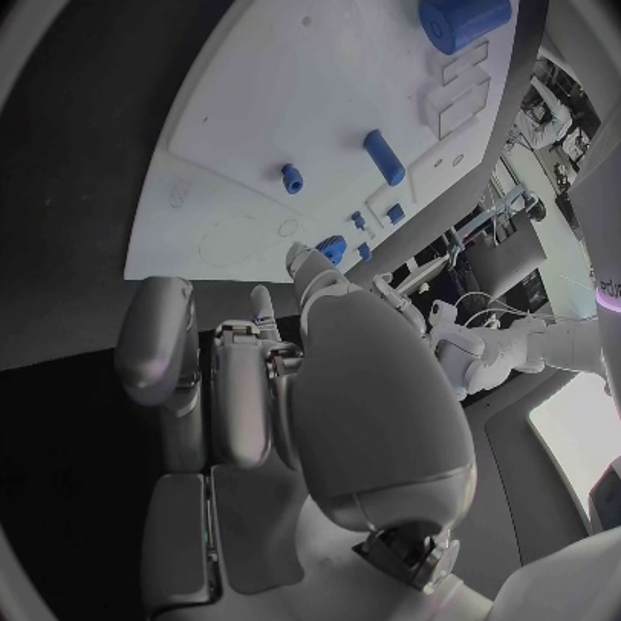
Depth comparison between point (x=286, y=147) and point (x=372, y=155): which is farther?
point (x=372, y=155)

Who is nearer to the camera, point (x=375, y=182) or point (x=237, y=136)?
point (x=237, y=136)

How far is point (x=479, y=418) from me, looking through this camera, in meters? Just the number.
1.771

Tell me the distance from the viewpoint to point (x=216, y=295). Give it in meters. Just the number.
0.259

